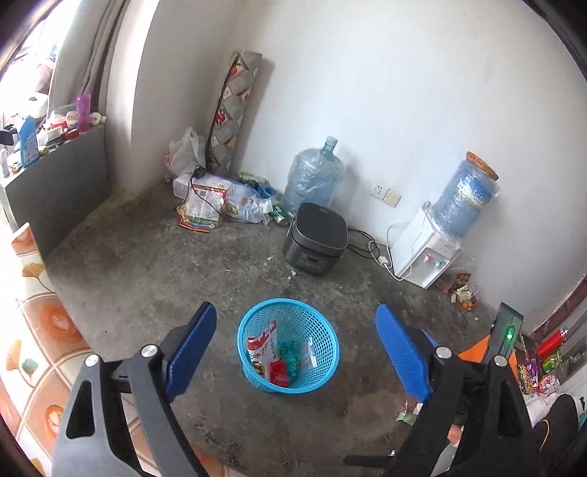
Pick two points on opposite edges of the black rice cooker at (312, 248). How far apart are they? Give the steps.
Actual size ≈ 30.8 cm
Opposite edges: (303, 271), (329, 209)
Size in the image = √((329 − 303)² + (271 − 209)²) = 67 px
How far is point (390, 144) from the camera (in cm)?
104.1
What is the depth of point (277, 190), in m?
1.38
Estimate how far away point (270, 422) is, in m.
0.51
